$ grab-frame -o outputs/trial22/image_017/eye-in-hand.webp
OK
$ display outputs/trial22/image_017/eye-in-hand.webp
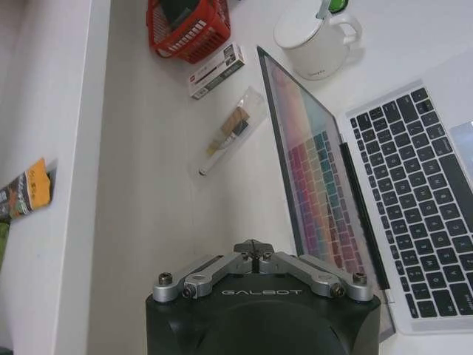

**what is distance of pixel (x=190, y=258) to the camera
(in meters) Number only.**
0.562

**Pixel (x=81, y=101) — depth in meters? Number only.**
0.212

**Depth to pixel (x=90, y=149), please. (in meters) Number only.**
0.206

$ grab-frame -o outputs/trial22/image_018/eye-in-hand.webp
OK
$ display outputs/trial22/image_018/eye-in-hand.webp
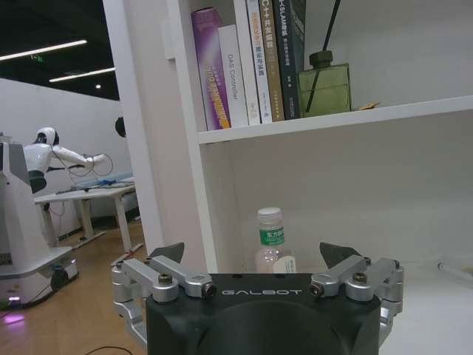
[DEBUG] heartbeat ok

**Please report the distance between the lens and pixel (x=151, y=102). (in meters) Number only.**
0.721

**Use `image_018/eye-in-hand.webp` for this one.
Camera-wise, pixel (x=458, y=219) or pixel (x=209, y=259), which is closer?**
pixel (x=209, y=259)

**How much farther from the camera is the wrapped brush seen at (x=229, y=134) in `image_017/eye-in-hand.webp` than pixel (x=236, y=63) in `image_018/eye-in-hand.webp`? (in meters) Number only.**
0.092

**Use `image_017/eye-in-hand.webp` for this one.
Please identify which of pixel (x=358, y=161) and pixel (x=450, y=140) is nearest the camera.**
pixel (x=450, y=140)

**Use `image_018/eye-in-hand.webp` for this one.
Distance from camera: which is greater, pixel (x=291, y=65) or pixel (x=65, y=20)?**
pixel (x=65, y=20)

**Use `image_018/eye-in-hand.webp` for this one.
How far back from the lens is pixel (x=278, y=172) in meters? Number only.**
0.684

